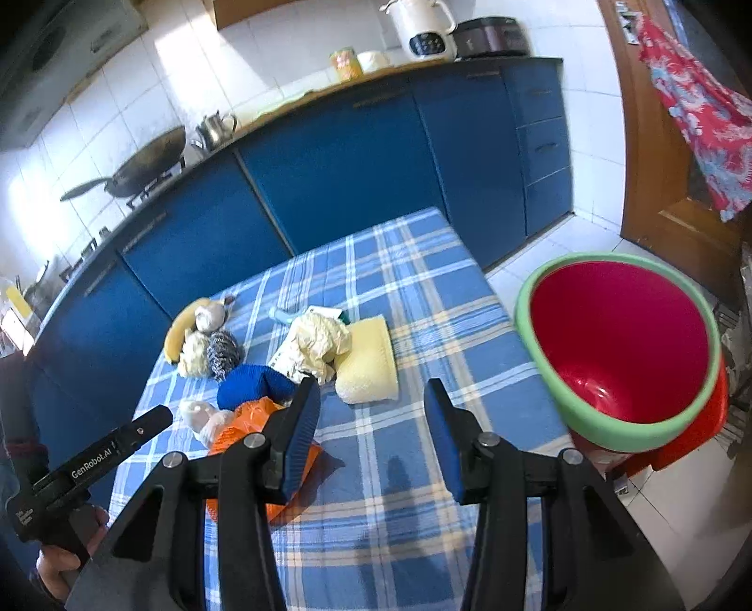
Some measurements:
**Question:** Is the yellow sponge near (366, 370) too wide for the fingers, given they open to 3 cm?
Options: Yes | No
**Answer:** Yes

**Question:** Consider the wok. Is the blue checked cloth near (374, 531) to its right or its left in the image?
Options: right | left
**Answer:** right

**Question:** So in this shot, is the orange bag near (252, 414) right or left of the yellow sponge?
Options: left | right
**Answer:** left

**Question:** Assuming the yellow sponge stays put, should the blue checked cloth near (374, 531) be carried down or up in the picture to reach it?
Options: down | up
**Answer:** up

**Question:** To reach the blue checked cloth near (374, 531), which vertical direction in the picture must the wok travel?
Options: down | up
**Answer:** down

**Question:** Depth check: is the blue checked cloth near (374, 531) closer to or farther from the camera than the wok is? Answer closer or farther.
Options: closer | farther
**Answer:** closer

